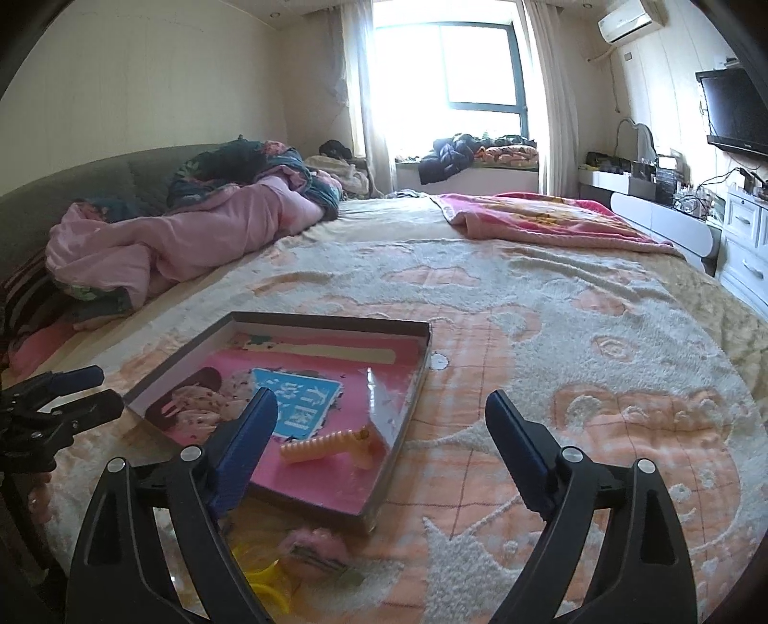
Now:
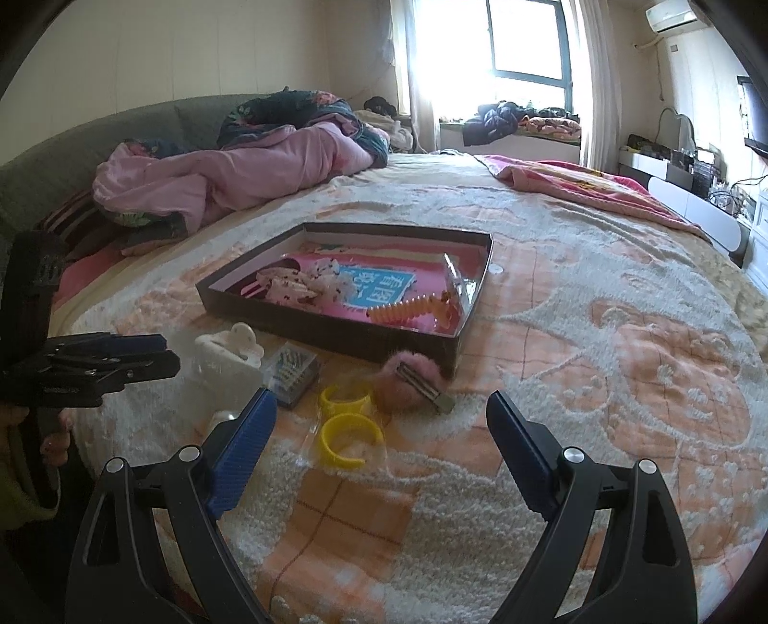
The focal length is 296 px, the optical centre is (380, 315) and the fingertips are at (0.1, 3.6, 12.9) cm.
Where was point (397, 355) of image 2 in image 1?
[293, 534]
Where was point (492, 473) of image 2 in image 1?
out of view
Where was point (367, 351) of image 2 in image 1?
[277, 502]
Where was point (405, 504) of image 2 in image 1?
out of view
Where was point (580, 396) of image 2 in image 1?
[524, 546]
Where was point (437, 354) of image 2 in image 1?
[344, 525]
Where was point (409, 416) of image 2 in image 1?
[319, 583]
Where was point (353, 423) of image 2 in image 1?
[259, 591]
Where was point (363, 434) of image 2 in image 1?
[272, 601]
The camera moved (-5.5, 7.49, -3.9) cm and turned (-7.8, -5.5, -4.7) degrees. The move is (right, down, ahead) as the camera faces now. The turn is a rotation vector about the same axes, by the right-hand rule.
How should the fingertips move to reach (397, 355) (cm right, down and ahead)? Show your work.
In image 1: (293, 534)
Lens distortion: too large to triangulate
Depth by eye ≈ 18.4 cm
Right of the camera = (x − centre x) × depth ÷ focal length = (397 − 380) × 18.4 ÷ 296 = 1.1 cm
Down from the camera = (y − centre y) × depth ÷ focal length = (355 − 315) × 18.4 ÷ 296 = 2.5 cm
Offset = (right, down, depth) − fingertips = (1.1, 2.5, 18.4) − (0.1, 3.6, 12.9) = (1.0, -1.1, 5.5) cm
Would closing now pinch that exact spot? no
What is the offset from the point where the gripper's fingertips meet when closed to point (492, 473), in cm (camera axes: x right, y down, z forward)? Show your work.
In image 1: out of view, so can't triangulate
Depth by eye ≈ 13.6 cm
Right of the camera ≈ 6.1 cm
Down from the camera ≈ 8.6 cm
Offset = (right, down, depth) − fingertips = (6.1, 8.6, 13.6) − (0.1, 3.6, 12.9) = (6.0, 5.0, 0.7) cm
Would closing now pinch that exact spot? no
